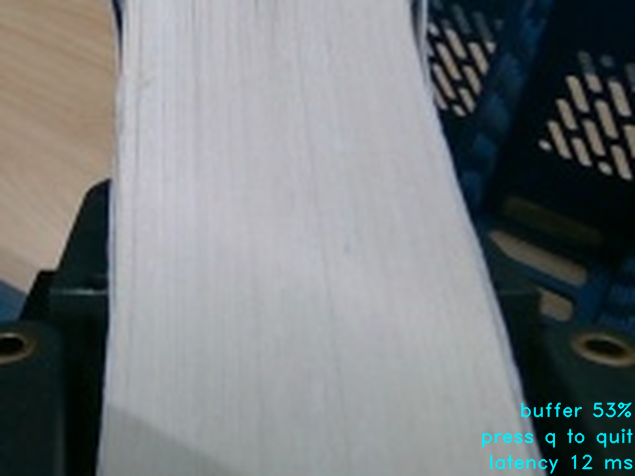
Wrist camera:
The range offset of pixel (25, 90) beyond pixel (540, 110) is 5 inches.
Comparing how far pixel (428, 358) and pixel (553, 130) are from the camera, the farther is pixel (553, 130).
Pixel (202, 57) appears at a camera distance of 4 inches.
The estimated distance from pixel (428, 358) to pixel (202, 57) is 2 inches.
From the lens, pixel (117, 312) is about 3 inches away.
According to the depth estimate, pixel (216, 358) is 3 inches from the camera.
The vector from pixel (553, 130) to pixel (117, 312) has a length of 14 inches.
